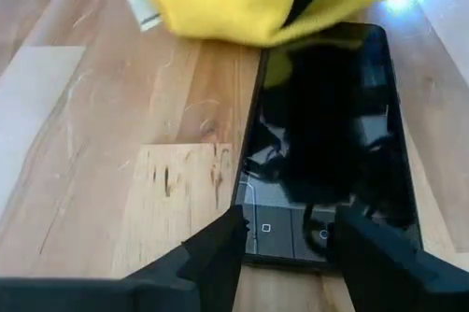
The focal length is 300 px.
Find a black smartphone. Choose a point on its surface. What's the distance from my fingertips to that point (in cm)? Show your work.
Where the fingertips would meet: pixel (290, 224), depth ≈ 11.0 cm
Black smartphone: pixel (322, 163), depth ≈ 15.1 cm
Forward = object depth - fingertip depth = 15.1 - 11.0 = 4.1 cm
Right of the fingertips ≈ 2.0 cm
Down from the fingertips ≈ -2.3 cm
Straight-line distance = √(forward² + right² + down²) = √(4.1² + 2.0² + (-2.3)²) = 5.1 cm
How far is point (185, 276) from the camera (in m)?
0.060
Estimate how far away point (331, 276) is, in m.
0.127
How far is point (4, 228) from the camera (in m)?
0.135
